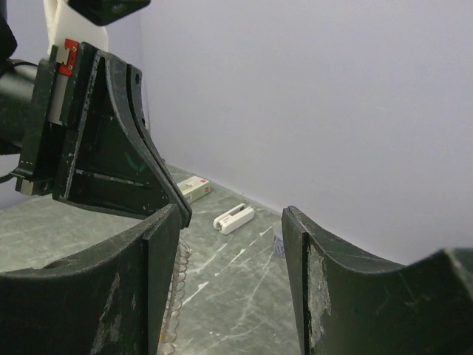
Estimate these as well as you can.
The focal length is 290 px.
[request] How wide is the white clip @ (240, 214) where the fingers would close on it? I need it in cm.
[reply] about 4.6 cm
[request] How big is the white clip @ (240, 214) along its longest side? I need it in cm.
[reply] about 10.1 cm
